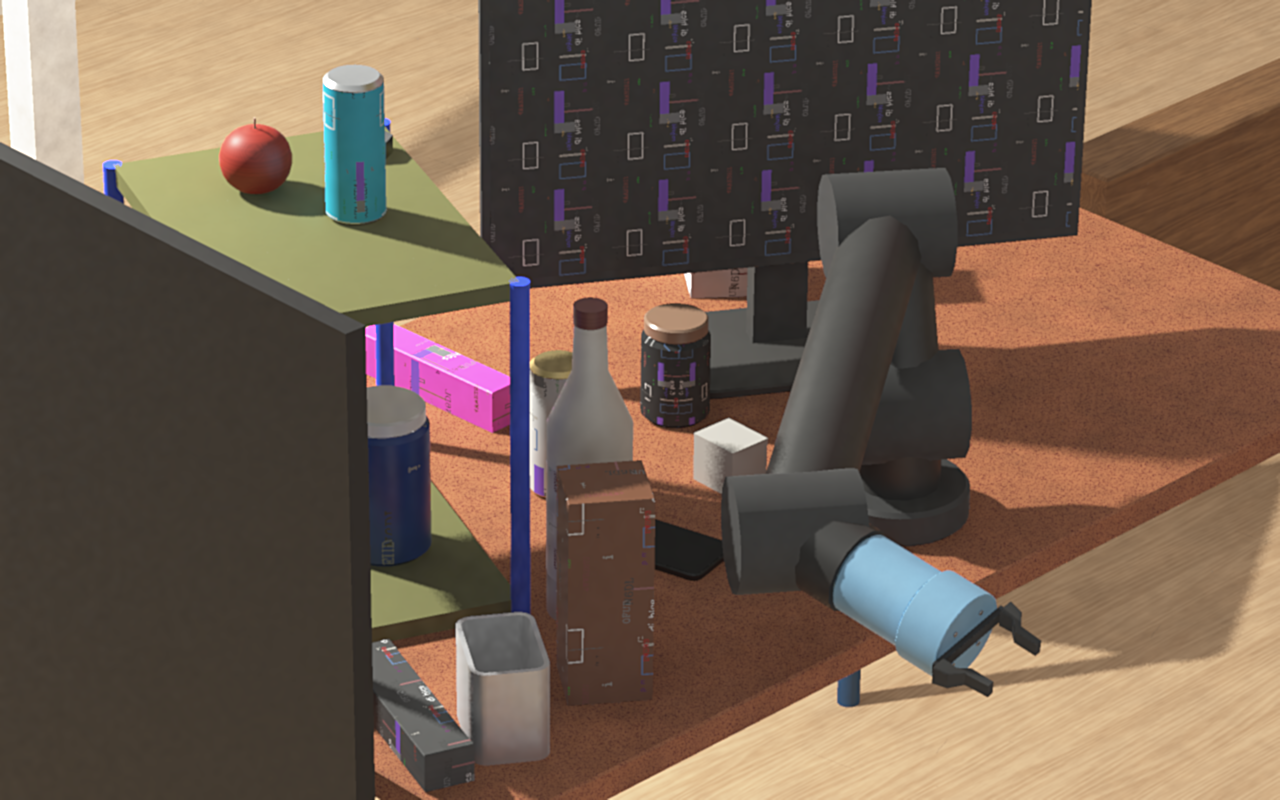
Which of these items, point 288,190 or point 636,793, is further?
point 636,793

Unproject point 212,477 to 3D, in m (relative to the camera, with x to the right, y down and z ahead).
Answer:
(-0.337, 0.061, 3.617)

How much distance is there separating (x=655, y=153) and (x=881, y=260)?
36.3 centimetres

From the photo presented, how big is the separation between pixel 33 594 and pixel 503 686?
1.342 ft

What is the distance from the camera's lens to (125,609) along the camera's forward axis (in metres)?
3.775

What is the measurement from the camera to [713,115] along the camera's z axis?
172.68 inches

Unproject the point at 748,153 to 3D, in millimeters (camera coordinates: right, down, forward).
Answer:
(104, -237, 4414)

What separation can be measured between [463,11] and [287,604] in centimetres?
390.4

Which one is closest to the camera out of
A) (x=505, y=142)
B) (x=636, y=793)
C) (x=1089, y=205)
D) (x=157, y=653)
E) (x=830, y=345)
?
(x=157, y=653)

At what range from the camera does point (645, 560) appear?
3882 millimetres

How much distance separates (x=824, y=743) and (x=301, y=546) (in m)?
1.991

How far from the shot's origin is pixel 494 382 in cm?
437.2

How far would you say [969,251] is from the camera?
4734 millimetres

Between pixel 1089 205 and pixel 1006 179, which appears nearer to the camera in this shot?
pixel 1006 179

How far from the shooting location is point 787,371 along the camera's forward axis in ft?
14.669

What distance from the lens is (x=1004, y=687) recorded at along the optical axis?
558.4 centimetres

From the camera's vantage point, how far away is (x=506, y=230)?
4391mm
